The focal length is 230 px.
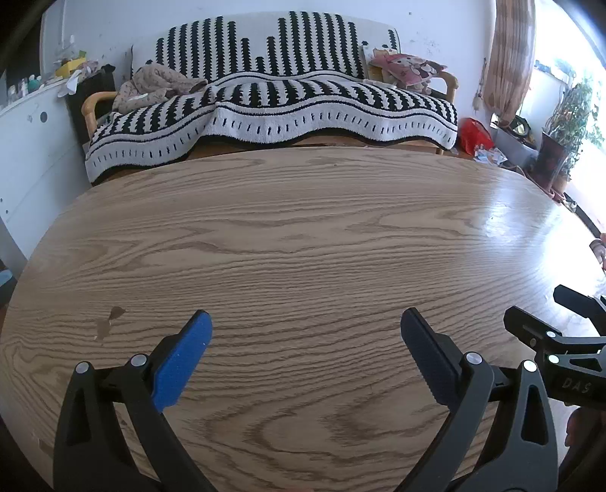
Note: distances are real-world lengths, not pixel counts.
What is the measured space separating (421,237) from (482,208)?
6.37 inches

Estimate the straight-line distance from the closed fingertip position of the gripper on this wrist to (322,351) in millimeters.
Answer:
41

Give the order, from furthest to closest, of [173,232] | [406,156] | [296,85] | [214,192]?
1. [296,85]
2. [406,156]
3. [214,192]
4. [173,232]

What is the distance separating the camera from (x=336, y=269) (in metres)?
0.19

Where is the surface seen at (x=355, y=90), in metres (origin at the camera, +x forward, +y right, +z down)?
(0.731, 0.197, -0.592)

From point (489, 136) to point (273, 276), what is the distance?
255.6 cm

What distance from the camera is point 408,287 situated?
0.18m

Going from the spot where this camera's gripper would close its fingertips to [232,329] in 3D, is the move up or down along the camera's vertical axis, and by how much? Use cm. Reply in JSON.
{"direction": "down", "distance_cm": 2.5}

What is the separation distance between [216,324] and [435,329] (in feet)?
0.55

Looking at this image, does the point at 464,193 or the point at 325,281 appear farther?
the point at 464,193

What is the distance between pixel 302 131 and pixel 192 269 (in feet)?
2.32

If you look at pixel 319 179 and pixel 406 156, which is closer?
pixel 319 179

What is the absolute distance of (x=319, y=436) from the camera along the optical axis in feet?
0.34

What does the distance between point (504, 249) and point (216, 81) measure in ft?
4.29

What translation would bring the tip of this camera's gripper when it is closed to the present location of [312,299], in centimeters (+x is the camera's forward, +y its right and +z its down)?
(4.3, 0.7, 0.6)

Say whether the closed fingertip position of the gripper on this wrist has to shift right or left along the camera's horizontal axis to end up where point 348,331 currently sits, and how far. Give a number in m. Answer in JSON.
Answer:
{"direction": "right", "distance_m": 0.032}

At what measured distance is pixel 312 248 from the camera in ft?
0.69

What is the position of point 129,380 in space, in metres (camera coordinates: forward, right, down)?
(0.048, -0.054, 0.042)

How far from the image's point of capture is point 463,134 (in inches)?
64.80

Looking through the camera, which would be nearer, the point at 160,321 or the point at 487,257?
the point at 160,321

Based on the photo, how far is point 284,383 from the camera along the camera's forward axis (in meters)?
0.13

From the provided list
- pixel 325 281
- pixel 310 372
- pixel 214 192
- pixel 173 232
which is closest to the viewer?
pixel 310 372

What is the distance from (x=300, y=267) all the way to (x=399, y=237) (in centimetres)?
10.8

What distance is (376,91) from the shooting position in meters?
0.74

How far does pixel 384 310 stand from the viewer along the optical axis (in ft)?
0.55

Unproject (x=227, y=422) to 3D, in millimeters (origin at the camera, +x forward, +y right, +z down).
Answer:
(107, -47, 109)

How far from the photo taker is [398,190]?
285 millimetres
